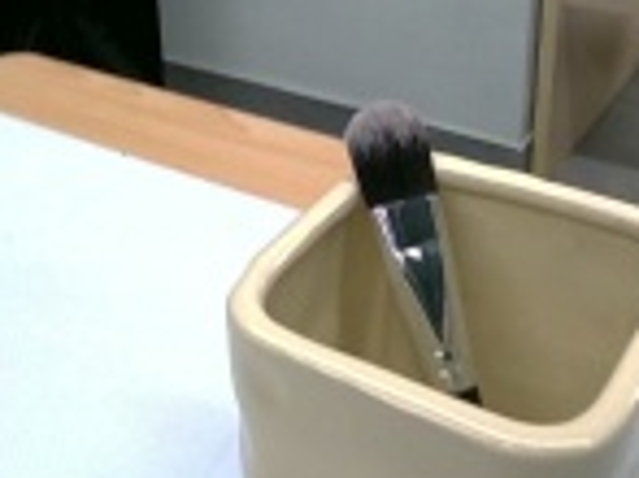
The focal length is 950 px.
the brush at [406, 228] to pixel [615, 349] straight line	5.7 centimetres
pixel [393, 19] observed depth	152.4 centimetres
closer: pixel [489, 128] or pixel [615, 349]	pixel [615, 349]
depth to the brush at [406, 228]	21.9 centimetres
pixel [610, 358] camera depth	22.7 centimetres
3D dist pixel [489, 128] to pixel [558, 362]	133.8 centimetres
pixel [393, 19] to pixel [602, 97] straight line	46.5 centimetres
nearer of pixel [558, 362] and pixel [602, 97]	pixel [558, 362]
